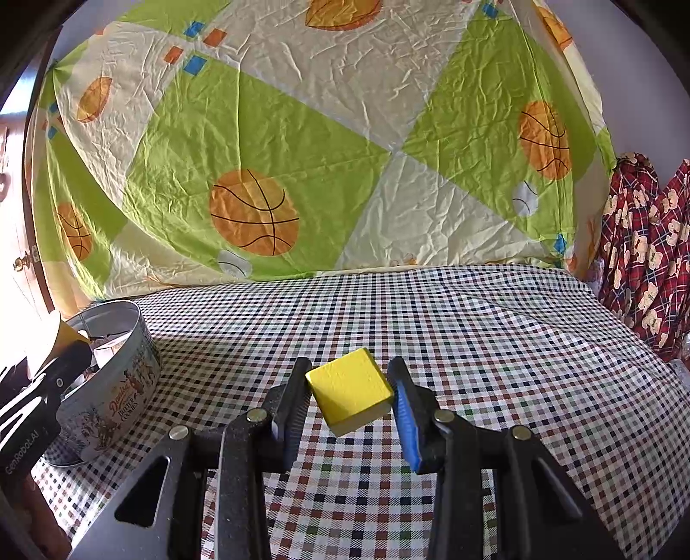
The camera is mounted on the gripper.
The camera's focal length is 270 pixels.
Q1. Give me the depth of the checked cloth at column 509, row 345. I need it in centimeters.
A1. Roughly 25.5 centimeters

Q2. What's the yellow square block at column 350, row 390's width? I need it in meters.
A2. Roughly 0.028 meters

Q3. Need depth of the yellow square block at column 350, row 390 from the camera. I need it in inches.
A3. Roughly 3.9 inches

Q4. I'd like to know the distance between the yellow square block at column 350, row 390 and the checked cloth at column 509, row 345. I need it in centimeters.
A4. Roughly 23.9 centimeters

